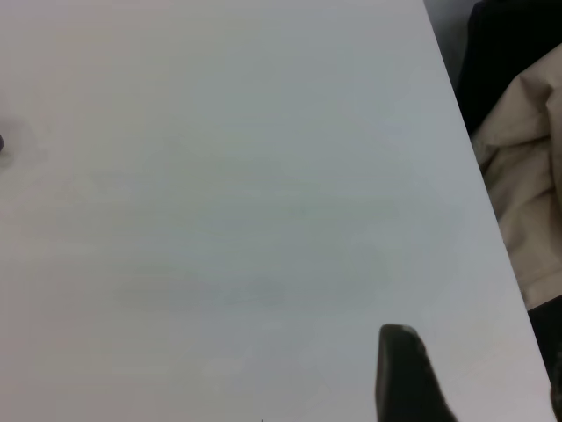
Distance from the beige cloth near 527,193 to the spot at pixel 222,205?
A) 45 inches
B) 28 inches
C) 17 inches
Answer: C
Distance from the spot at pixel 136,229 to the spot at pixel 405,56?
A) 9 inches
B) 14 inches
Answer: B
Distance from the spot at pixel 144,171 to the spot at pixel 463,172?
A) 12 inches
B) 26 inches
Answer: A
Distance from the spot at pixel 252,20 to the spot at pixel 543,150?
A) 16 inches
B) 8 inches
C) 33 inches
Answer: A
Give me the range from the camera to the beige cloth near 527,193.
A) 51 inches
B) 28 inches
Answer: B
